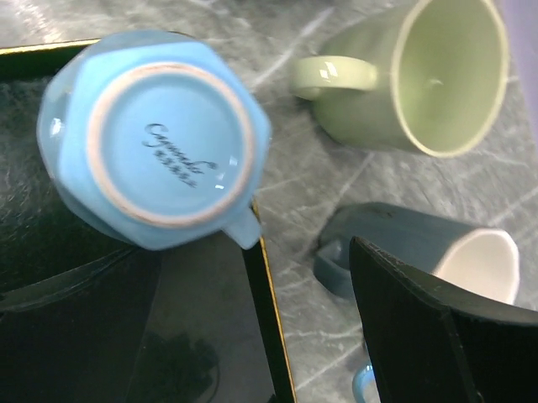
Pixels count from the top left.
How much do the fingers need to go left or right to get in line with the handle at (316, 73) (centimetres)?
Right: 2.8 centimetres
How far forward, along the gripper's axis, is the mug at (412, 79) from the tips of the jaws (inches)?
Approximately 5.6 inches
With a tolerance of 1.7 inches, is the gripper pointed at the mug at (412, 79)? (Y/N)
N
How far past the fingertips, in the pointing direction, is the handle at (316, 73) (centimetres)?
Approximately 6.4 centimetres
